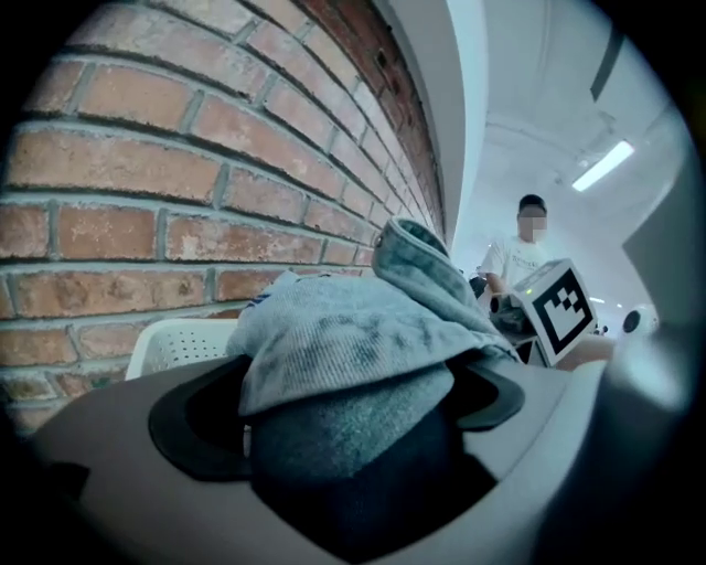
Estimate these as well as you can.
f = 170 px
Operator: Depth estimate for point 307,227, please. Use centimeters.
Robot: 25.4 cm
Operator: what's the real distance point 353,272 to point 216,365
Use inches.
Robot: 14.9 in
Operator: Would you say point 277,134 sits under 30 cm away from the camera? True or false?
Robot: True
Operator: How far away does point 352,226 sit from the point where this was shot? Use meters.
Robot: 0.347 m
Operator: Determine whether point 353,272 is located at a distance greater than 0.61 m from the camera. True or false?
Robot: False
